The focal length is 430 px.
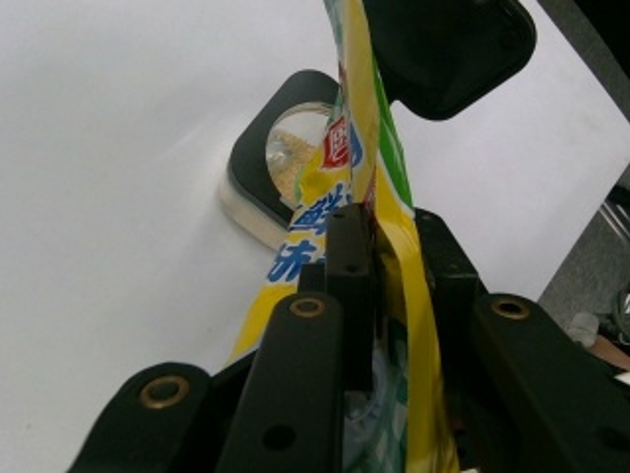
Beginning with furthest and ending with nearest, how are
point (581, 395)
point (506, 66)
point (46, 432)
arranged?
point (46, 432) > point (506, 66) > point (581, 395)

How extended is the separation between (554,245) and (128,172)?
331mm

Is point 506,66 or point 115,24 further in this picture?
point 115,24

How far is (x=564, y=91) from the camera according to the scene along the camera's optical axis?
0.37 m

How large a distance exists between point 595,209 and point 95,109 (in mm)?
401

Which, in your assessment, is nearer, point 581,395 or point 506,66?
point 581,395

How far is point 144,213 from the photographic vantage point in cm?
26.0

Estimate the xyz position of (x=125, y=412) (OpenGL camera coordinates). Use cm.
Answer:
(-2.5, -2.3, -5.8)

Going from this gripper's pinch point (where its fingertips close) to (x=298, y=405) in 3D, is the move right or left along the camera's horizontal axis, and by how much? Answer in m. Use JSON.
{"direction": "left", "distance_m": 0.018}

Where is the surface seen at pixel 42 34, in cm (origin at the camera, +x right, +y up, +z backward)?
(-15.6, 11.6, -25.3)

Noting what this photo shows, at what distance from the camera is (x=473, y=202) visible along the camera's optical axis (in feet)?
1.09

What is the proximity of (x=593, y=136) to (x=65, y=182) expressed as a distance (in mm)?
422

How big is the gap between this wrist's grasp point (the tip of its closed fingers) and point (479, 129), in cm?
27.3

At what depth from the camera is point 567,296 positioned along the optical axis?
1.23 m

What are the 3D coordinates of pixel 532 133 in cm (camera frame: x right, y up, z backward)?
(18.7, 8.9, -35.6)

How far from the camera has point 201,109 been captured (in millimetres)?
276

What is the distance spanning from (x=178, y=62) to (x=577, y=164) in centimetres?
33.9

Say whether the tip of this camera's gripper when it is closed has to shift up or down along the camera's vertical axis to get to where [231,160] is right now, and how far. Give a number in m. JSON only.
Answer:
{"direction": "up", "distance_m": 0.036}

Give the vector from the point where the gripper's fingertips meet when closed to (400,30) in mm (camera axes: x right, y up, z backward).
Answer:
(21, 92, -74)

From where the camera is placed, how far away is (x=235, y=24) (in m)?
0.29

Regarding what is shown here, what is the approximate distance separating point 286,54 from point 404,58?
0.13 meters

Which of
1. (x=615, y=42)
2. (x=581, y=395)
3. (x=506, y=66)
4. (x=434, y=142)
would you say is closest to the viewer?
(x=581, y=395)

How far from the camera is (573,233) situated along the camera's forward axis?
1.182ft

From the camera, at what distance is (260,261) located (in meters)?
0.28

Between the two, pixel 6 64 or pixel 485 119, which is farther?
pixel 485 119

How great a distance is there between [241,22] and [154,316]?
19.8cm

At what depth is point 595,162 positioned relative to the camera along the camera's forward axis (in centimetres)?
37.5
